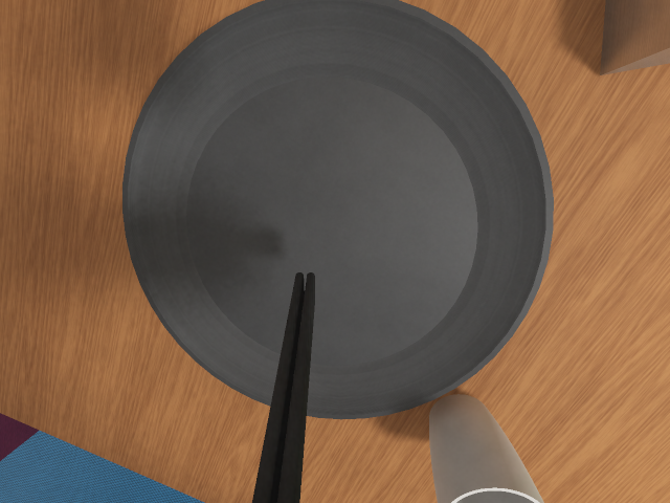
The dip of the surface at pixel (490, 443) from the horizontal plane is 87 degrees.
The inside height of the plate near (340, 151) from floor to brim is 13 mm.
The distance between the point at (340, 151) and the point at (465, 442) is 156 mm.
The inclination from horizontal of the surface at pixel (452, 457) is 88 degrees.
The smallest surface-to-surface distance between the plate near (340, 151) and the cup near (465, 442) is 13 mm.
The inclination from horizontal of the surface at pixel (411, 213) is 0 degrees.
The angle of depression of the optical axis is 72 degrees.
